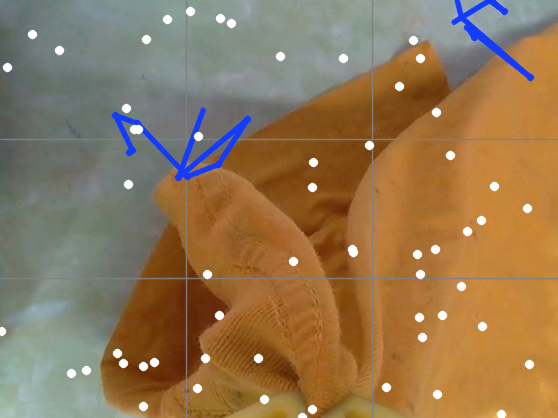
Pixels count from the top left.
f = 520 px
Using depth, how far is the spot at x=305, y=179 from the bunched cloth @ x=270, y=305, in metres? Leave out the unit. 0.182
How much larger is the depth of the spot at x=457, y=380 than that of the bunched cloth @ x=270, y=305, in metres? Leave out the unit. 0.171
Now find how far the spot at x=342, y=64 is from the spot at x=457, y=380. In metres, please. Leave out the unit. 0.189
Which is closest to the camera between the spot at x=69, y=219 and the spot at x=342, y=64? spot at x=69, y=219
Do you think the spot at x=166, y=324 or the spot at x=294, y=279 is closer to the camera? spot at x=294, y=279
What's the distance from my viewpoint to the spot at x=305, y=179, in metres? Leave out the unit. 0.277
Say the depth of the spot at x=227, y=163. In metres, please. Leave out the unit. 0.267
